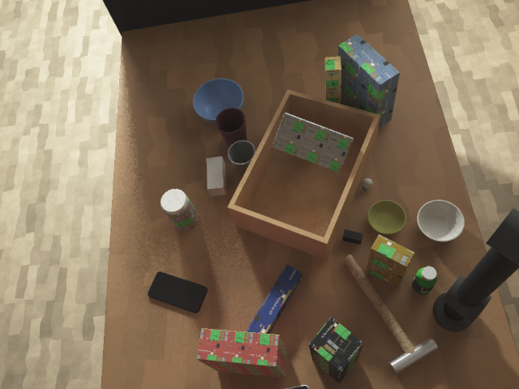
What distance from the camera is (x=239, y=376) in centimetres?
113.8

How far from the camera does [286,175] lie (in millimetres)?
1354

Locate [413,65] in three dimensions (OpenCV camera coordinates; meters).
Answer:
(0.463, -0.388, 1.467)

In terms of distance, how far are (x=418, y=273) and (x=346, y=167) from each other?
0.362 meters

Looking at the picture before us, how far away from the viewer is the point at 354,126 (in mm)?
1332

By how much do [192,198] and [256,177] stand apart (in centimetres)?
19.8

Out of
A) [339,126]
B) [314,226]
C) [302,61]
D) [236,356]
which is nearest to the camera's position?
[236,356]

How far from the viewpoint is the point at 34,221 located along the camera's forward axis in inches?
93.28

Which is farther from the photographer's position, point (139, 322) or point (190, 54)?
point (190, 54)

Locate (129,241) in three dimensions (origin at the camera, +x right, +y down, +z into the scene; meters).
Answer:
(-0.354, 0.129, 1.330)

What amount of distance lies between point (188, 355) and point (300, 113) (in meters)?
0.715

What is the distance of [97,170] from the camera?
8.048 feet

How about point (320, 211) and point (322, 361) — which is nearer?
point (322, 361)

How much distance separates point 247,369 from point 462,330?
19.51 inches

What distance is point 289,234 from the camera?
3.879ft

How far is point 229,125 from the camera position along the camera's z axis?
1402 millimetres

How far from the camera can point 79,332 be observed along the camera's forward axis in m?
2.094
